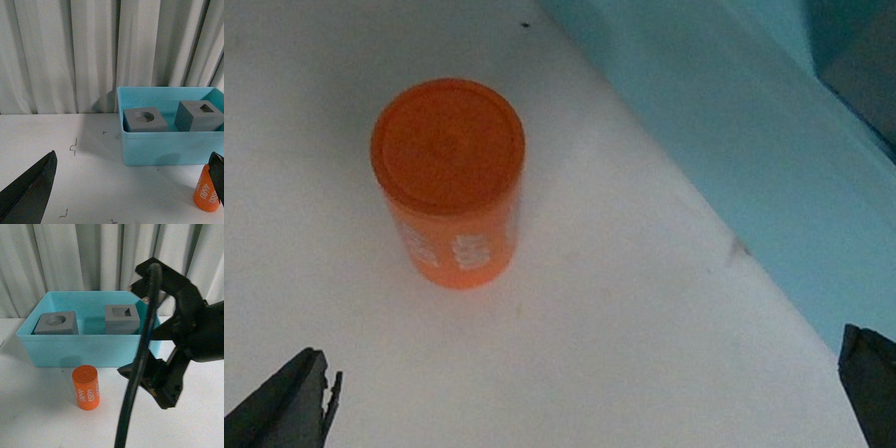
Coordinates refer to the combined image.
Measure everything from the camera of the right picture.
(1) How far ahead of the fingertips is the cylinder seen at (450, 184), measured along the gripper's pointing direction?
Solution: Around 8.5 cm.
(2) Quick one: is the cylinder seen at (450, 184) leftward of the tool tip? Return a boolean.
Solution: True
